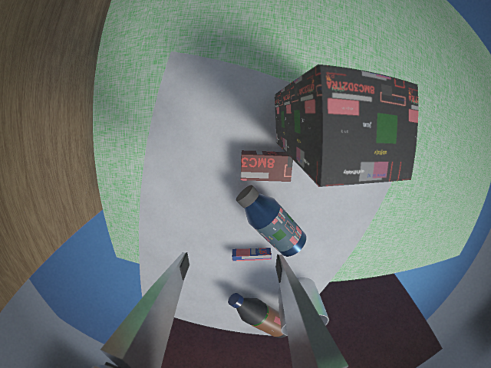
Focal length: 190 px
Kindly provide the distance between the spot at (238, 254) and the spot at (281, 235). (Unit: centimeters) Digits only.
9.5

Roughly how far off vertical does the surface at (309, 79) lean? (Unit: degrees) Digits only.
0

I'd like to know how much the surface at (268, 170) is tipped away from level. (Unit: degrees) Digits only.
0

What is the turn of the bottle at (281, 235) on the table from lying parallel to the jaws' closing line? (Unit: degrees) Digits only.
48

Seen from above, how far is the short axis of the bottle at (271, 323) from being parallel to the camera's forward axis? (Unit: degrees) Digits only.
51

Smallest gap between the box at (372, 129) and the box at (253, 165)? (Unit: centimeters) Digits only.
1.2

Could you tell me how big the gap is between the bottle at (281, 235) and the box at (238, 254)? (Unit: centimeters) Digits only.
1.7

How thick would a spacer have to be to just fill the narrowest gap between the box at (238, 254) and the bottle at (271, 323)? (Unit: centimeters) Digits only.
9.0

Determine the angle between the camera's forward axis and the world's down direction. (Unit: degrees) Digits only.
21

